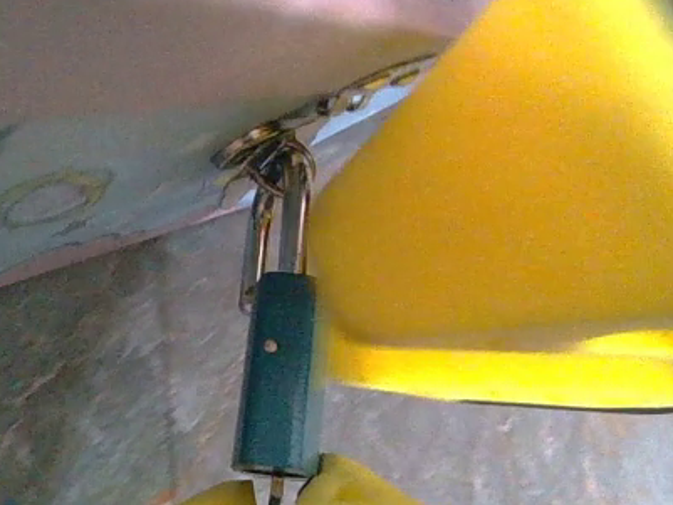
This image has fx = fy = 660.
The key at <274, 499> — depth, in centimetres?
8 cm
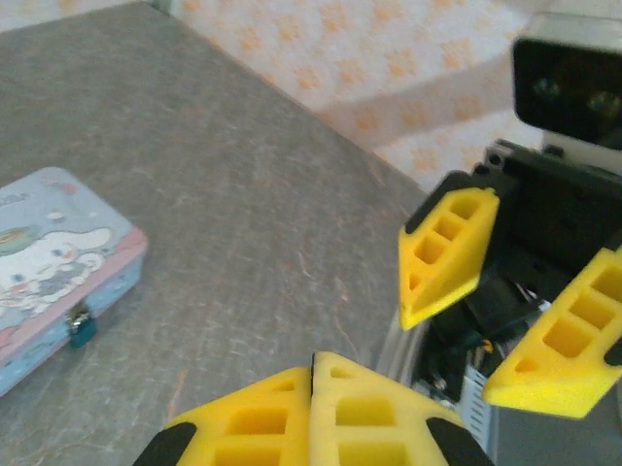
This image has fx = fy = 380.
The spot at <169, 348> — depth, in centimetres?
39 cm
